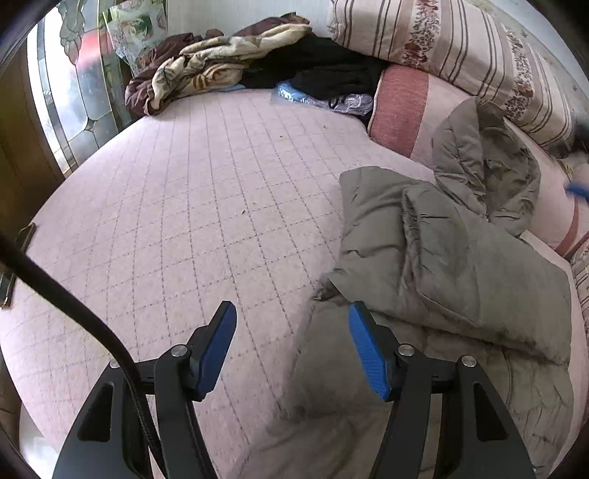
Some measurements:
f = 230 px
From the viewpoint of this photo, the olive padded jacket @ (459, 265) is 16.0 centimeters away.
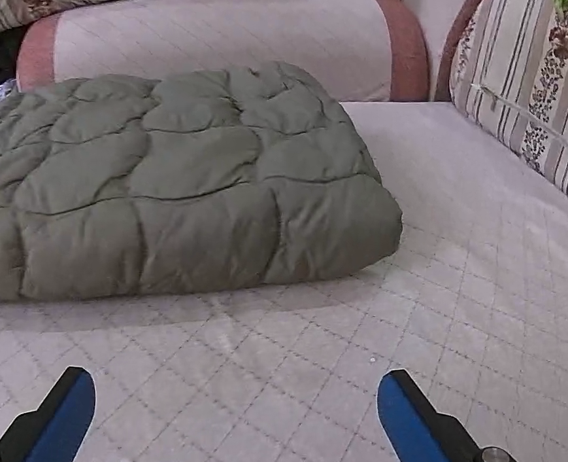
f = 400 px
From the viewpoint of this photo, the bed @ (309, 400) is 25.8 centimeters away.
